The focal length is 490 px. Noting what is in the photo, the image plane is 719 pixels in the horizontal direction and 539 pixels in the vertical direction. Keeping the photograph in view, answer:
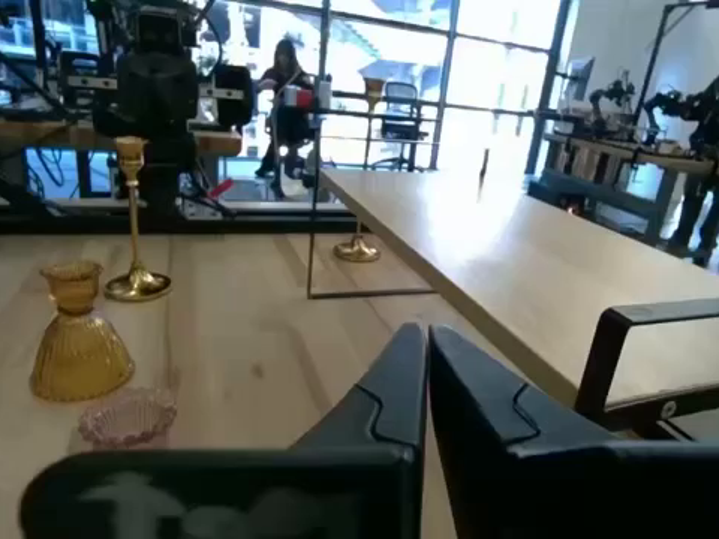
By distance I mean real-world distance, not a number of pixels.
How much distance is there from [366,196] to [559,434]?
36.3 centimetres

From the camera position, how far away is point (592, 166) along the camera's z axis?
3529mm

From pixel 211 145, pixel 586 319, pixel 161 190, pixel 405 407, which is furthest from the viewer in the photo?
pixel 161 190

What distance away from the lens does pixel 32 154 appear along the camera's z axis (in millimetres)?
1858

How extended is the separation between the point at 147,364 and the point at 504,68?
14.660 feet

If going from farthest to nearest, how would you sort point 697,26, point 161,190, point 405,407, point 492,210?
point 697,26 → point 161,190 → point 492,210 → point 405,407

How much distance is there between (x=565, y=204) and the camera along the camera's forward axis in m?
3.446

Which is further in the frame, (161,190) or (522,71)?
(522,71)

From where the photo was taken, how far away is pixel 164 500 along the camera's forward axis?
0.035m

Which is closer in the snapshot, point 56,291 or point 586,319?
point 586,319

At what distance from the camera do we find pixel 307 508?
35 mm

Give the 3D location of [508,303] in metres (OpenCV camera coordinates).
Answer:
(0.072, 0.016, 0.230)

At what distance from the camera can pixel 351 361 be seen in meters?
0.442

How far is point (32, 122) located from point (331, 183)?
4.962 feet

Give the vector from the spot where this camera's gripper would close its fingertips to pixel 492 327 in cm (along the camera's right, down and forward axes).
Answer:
(4.2, 0.8, 10.7)

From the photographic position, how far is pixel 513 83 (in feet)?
13.898

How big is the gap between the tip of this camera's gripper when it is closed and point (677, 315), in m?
0.098

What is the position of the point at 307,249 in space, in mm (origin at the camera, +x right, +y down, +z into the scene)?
(-74, -30, 716)

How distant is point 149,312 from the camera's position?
494 millimetres

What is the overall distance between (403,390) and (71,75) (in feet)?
1.845

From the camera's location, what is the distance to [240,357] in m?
0.433

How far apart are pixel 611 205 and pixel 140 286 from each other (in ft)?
11.259

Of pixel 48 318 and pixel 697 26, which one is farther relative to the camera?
pixel 697 26

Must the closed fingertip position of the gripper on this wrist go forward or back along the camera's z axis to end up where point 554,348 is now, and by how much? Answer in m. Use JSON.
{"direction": "forward", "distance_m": 0.084}

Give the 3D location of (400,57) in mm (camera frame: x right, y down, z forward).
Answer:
(362, -1836, 4172)

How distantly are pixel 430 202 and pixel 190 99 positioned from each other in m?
0.288

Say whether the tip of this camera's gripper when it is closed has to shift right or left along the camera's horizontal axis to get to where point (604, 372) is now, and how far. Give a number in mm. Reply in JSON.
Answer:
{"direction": "right", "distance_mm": 62}
